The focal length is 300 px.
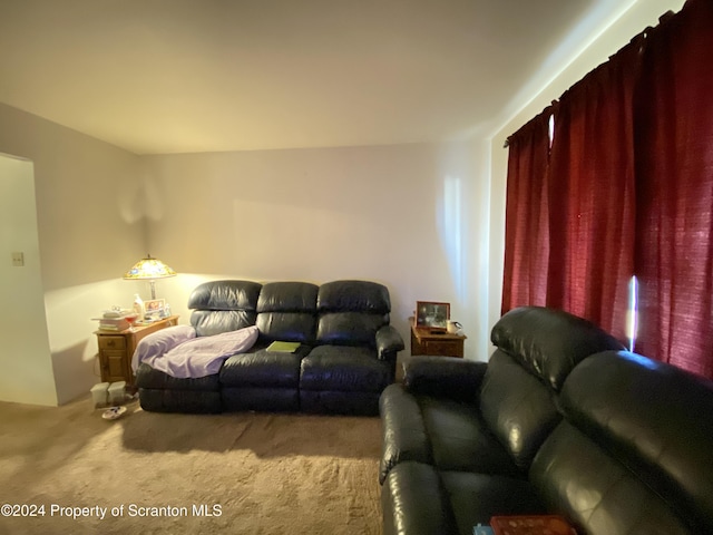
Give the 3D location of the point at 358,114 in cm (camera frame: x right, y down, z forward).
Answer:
(1, -128, 252)

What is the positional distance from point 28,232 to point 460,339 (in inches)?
149

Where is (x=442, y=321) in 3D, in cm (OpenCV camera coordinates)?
(79, 49, 276)

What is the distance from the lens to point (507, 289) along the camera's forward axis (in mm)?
2486

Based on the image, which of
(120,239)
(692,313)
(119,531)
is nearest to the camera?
(692,313)

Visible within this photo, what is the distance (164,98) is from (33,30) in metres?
0.74

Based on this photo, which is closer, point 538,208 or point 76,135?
point 538,208

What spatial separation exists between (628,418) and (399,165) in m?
2.91

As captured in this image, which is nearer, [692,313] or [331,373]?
[692,313]

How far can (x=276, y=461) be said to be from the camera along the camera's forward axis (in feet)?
6.41

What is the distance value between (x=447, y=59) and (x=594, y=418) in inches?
75.0

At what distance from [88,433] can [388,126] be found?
3487mm

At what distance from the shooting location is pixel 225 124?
8.87 feet

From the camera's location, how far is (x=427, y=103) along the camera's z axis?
2328mm

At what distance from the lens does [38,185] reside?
2.56 meters

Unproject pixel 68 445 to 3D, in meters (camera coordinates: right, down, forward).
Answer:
(-2.04, 1.26, 2.13)

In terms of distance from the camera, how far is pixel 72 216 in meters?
2.85

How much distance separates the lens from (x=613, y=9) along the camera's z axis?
141cm

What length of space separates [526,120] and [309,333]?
8.65 feet

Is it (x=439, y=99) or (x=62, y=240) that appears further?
(x=62, y=240)

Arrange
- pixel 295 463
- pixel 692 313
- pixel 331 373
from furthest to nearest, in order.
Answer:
pixel 331 373
pixel 295 463
pixel 692 313

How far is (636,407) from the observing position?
943 millimetres

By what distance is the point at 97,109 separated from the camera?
240 cm
